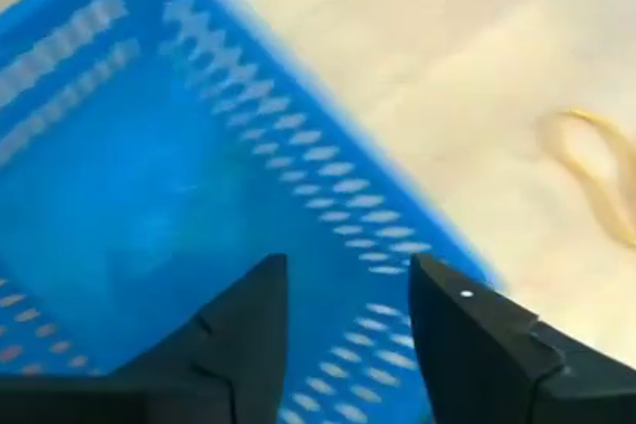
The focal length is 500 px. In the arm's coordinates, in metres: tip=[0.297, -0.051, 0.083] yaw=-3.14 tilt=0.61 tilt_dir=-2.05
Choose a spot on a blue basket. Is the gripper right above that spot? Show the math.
Blue basket: at (112, 152)
Where the gripper would land: (259, 280)
Gap right in the image ≈ -0.055 m
Gap up in the image ≈ 0.046 m
Image right, in the arm's axes = (cos(yaw), sin(yaw)) = (cos(-3.14), sin(-3.14)) = (-1.000, -0.002)
Image up, in the arm's axes = (-sin(yaw), cos(yaw)) = (0.002, -1.000)
Move = gap right · image right + gap up · image up = -0.055 · (-1.000, -0.002) + 0.046 · (0.002, -1.000) = (0.055, -0.046) m
Target = tip + move = (0.297, -0.051) + (0.055, -0.046) = (0.352, -0.097) m
Distance to move = √(0.055² + (-0.046)²) = 0.072 m
Lined up (within 0.02 m)? 0.072 ≥ 0.02, so no
